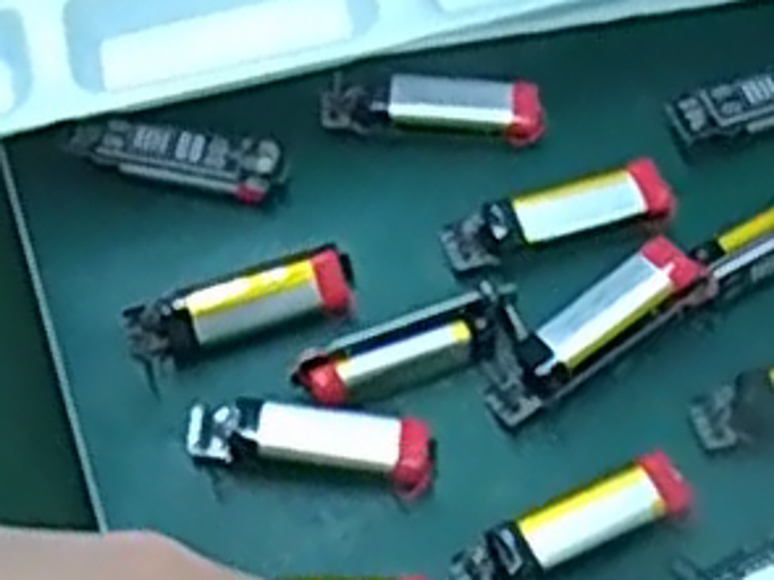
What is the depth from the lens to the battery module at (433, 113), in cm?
50.3
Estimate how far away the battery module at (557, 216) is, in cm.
48.0
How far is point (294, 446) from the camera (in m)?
0.443
